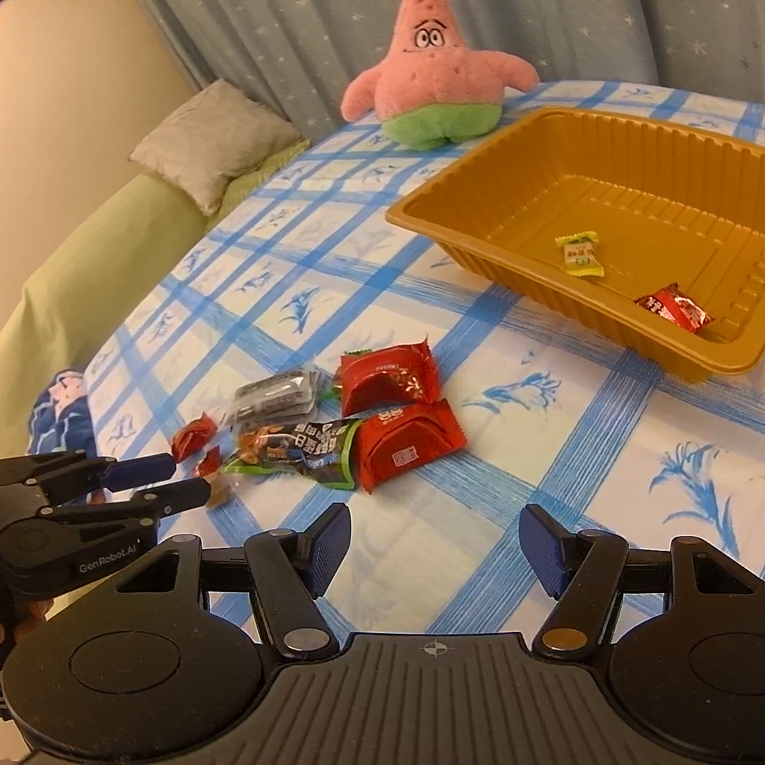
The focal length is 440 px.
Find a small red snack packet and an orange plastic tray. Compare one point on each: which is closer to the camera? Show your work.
Small red snack packet: at (401, 439), depth ≈ 23.9 cm
Orange plastic tray: at (722, 216), depth ≈ 26.9 cm
Comparison: 23.9 < 26.9
Closer: small red snack packet
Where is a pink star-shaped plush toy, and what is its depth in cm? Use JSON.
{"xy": [434, 91], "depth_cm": 42.1}
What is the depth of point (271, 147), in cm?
116.7
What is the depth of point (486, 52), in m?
0.421
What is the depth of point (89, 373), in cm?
54.4
